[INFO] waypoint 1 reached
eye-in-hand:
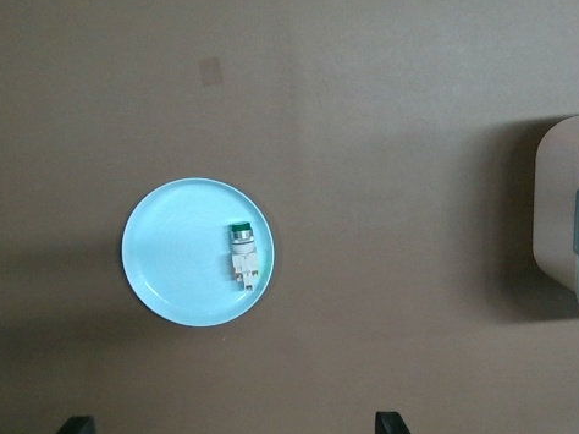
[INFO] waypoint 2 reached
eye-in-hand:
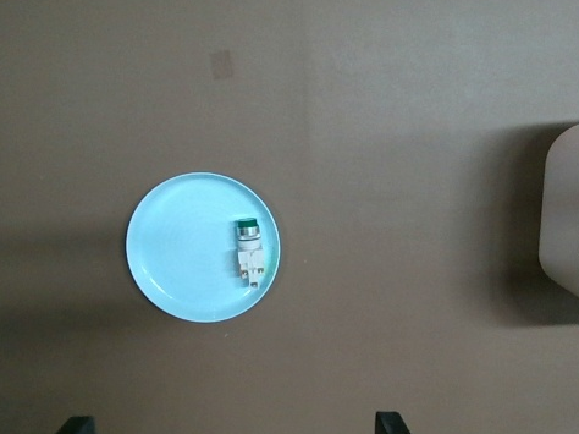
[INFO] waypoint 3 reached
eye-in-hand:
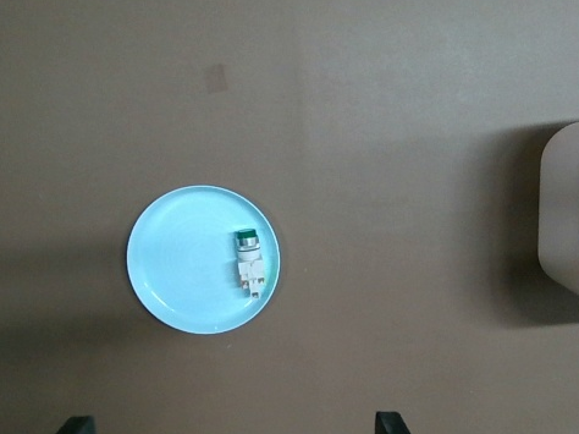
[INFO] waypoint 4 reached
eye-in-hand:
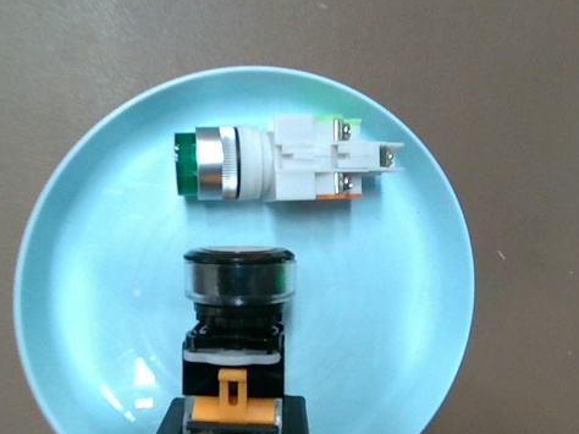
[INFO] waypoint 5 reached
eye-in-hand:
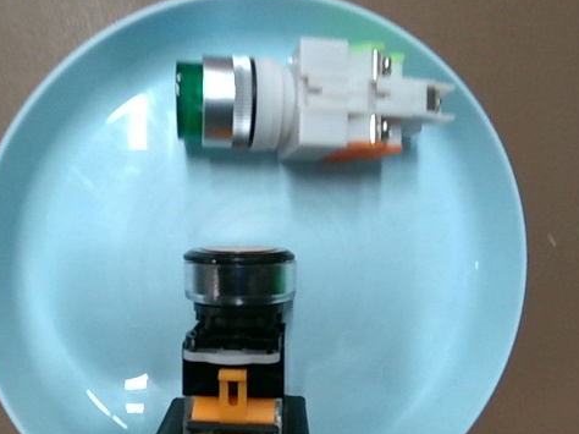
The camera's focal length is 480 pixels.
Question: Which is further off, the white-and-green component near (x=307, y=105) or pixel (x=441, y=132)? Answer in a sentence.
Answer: Pixel (x=441, y=132) is the farther one.

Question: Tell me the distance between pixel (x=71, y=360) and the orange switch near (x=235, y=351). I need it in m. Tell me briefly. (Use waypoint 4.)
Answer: Looks like 0.090 m.

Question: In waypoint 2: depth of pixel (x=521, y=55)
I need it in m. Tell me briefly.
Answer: Depth: 0.568 m.

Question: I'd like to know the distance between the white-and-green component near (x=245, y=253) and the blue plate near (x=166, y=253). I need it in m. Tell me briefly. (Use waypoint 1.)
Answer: approx 0.103 m

